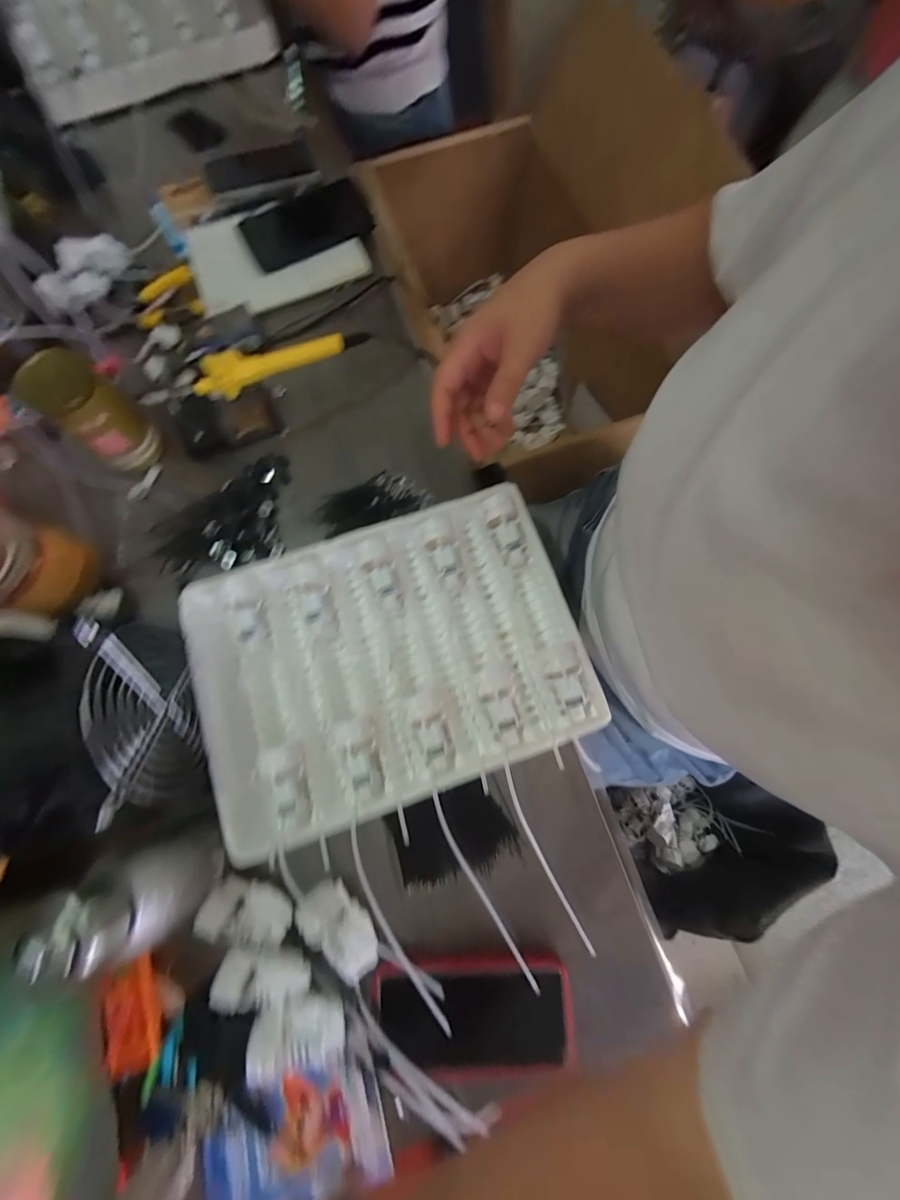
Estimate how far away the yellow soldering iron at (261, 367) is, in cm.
41.0
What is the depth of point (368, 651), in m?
0.342
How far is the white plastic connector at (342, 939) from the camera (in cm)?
31.4
